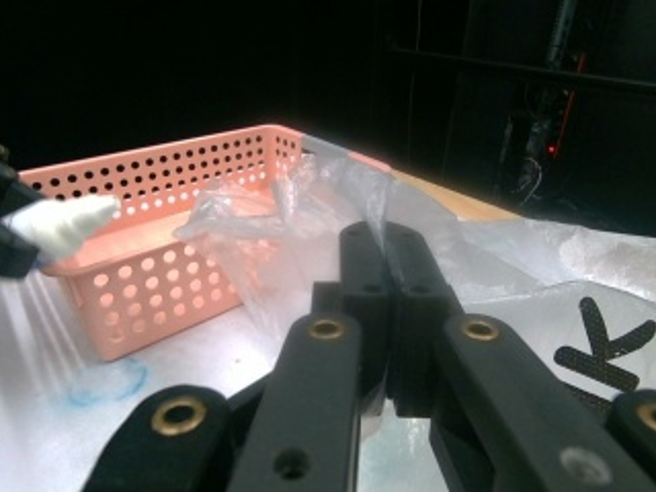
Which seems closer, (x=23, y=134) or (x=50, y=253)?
(x=50, y=253)

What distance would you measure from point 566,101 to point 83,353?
2.030 metres

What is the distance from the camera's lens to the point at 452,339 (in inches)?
2.77

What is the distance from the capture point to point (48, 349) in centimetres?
32.7

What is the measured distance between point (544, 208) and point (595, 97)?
1.549ft

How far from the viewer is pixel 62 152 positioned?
106.3 cm

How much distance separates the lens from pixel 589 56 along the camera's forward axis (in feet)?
5.437

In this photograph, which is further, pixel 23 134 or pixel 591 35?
pixel 591 35

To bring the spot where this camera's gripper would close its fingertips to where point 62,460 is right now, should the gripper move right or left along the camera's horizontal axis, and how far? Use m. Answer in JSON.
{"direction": "left", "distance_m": 0.159}

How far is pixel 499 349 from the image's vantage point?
0.221 feet

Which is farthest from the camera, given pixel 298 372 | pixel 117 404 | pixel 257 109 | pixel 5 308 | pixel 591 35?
pixel 591 35

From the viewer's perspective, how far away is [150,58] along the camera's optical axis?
1.128 meters

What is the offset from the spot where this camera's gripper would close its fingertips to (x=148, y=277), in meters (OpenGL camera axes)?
(-0.132, -0.015, -0.189)

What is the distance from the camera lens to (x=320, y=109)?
60.09 inches

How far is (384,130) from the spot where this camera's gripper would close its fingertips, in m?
1.421

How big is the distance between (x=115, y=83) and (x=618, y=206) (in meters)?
1.737

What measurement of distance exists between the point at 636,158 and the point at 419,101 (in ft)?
2.710

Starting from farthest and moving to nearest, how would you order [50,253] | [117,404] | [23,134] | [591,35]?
[591,35] → [23,134] → [117,404] → [50,253]

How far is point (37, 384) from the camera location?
29.9 centimetres

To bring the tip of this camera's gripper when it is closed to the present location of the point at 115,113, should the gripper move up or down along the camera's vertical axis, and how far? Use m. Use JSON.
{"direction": "up", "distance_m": 0.334}

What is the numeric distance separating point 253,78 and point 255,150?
907 mm

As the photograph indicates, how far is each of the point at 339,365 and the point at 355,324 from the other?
0.011m

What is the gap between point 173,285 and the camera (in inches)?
12.43

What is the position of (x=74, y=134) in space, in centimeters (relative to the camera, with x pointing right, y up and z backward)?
(-59.9, 26.5, -106.8)

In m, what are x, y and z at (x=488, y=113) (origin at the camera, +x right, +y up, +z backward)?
(0.628, 0.516, -1.716)

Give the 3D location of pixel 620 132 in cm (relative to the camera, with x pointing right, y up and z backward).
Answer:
(109.5, 42.7, -162.7)

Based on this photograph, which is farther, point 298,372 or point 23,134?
point 23,134
